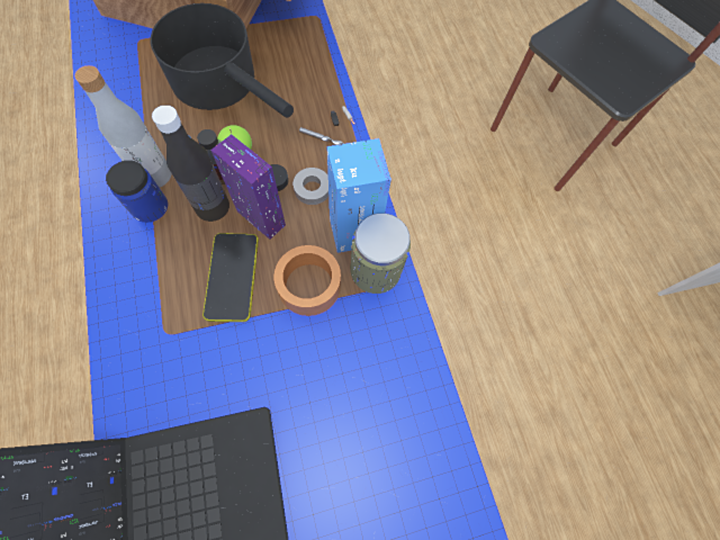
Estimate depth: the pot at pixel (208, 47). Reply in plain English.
By my estimate, the pot at pixel (208, 47) is 910 mm from the camera.
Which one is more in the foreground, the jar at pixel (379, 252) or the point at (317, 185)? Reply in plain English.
Out of the jar at pixel (379, 252) and the point at (317, 185), closest to the camera is the jar at pixel (379, 252).
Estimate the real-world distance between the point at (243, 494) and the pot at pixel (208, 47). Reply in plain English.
As the crow flies, the point at (243, 494) to the pot at pixel (208, 47) is 833 mm.
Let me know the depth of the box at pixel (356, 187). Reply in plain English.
From the viewpoint of this photo, the box at pixel (356, 187) is 576 mm away.
